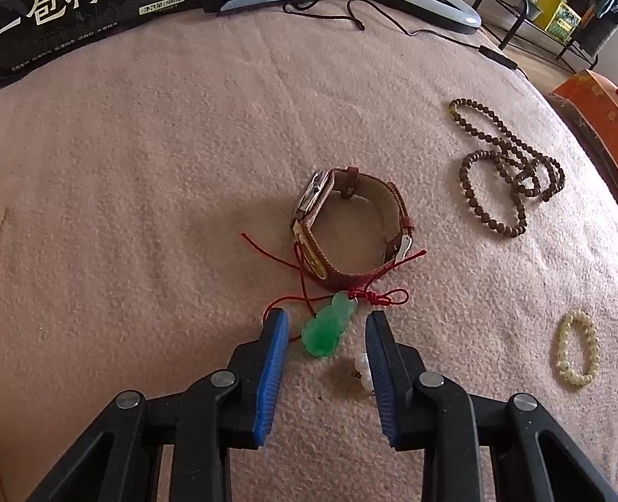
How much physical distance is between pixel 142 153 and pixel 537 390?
10.37 inches

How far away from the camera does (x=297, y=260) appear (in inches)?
5.66

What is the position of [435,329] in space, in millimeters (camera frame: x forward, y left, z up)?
(145, -62, -39)

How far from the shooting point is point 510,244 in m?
0.180

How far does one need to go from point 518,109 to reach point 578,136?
4.578 ft

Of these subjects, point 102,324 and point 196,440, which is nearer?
point 196,440

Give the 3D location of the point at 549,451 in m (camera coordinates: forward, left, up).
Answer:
(0.048, -0.056, -0.049)

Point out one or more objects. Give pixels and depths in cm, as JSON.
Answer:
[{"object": "red-strapped watch", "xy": [350, 227], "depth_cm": 15.9}, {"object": "green jade pendant", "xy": [327, 330], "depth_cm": 12.9}]

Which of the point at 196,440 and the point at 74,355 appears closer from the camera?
the point at 196,440

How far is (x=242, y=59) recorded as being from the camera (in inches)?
7.92

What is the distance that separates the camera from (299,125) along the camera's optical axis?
18.2cm

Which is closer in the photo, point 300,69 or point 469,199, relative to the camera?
point 469,199

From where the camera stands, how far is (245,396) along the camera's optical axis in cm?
7.6

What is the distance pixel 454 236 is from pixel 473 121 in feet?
0.431

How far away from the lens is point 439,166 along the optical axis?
0.633 ft

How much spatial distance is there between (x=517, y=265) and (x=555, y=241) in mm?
66

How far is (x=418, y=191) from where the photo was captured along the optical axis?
18.0 centimetres

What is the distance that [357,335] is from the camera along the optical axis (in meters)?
0.136
